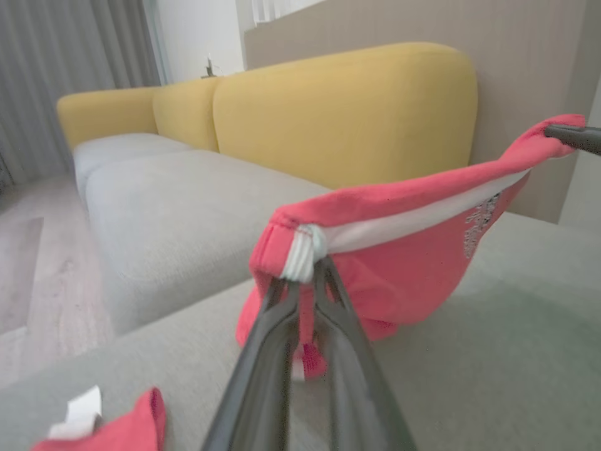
real distance the point at x=492, y=408 to the point at x=380, y=58 (centimetres) = 72.3
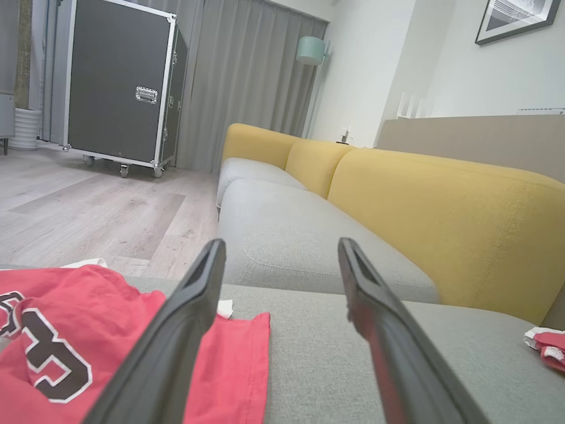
real distance the point at x=556, y=122 to the point at x=503, y=306 (centimetres) = 63.3
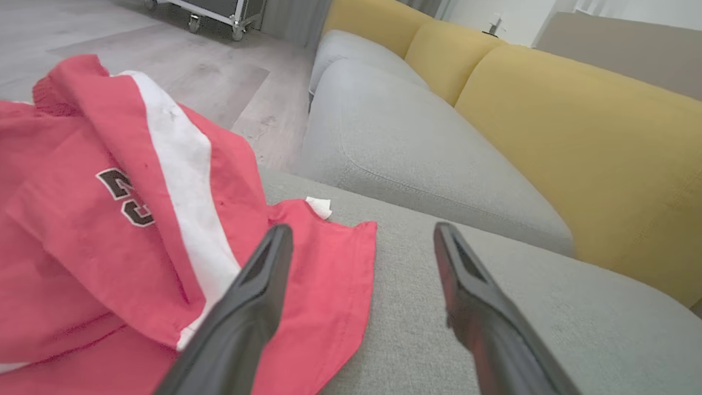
real distance the point at x=620, y=353 to the point at x=438, y=342 (centimetres) = 21.5
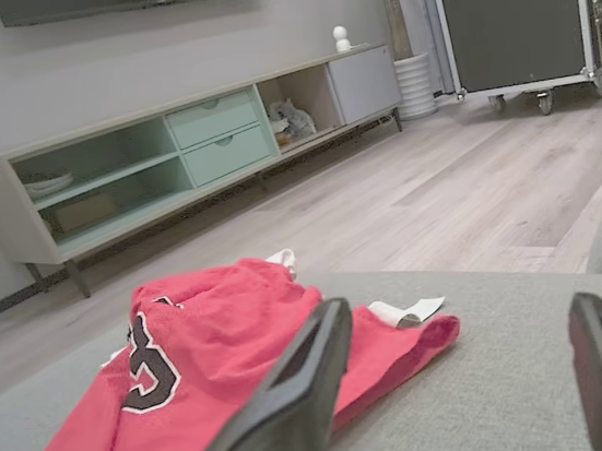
real distance the point at x=373, y=422 to the point at x=222, y=107 (centimetres) = 217.5
